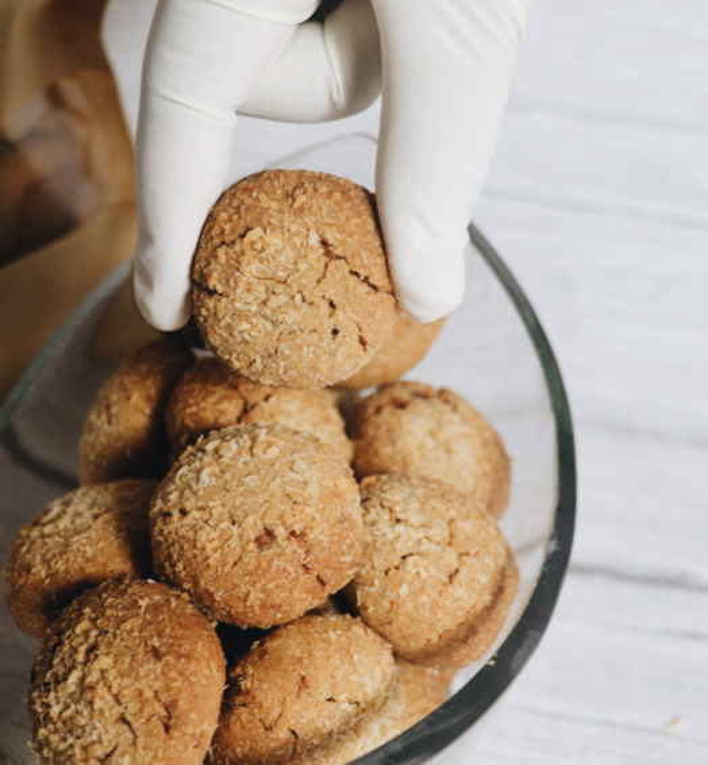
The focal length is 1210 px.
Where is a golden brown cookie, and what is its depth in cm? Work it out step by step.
Location: (292, 279)
Opposite edges: (284, 170), (303, 387)
Apparent size = √((303 − 284)² + (387 − 170)²) = 218 px
True size ≈ 4.4 cm
Distance from the camera = focal length × true size / apparent size = 1210 × 4.4 / 218 = 24.4 cm
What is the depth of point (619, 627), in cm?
34.4
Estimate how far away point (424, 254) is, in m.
0.249
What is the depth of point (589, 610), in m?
0.346
